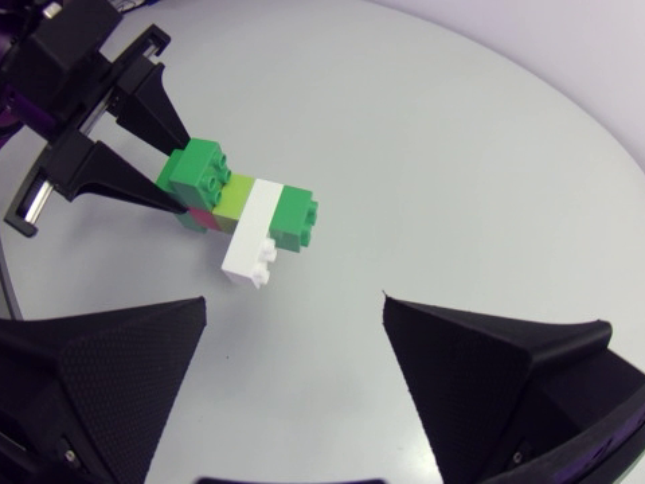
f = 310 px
Q1. Which one's further back, pixel (172, 51) or pixel (339, 397)?
1: pixel (339, 397) 2: pixel (172, 51)
A1. 2

Q2. Could you estimate how far pixel (264, 246) is from the camera?
1: 30.0 cm 2: 51.2 cm 3: 17.6 cm 4: 87.3 cm
A2. 3

Q3. Measure how far pixel (74, 136) and pixel (264, 246) are from each other.
1: 9.0 cm 2: 6.3 cm 3: 4.5 cm 4: 12.8 cm
A3. 4

Q4. Compute the depth of pixel (289, 195) in camera coordinates.
1: 5.3 cm 2: 8.1 cm 3: 12.3 cm 4: 18.7 cm
A4. 4

